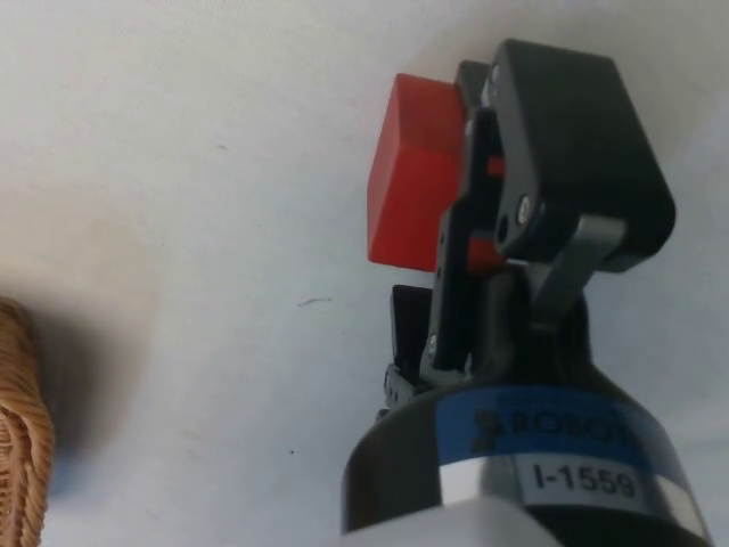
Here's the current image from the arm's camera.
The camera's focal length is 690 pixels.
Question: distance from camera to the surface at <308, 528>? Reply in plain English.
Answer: It's roughly 18.7 inches from the lens.

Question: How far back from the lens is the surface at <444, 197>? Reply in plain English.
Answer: Close to 8.6 inches.

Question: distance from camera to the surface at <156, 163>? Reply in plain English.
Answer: The camera is 10.8 inches from the surface at <156, 163>.

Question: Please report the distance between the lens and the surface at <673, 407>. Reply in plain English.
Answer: Somewhere near 15.0 inches.

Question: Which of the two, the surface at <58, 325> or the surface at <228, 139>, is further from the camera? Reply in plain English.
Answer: The surface at <58, 325>, it's more distant.

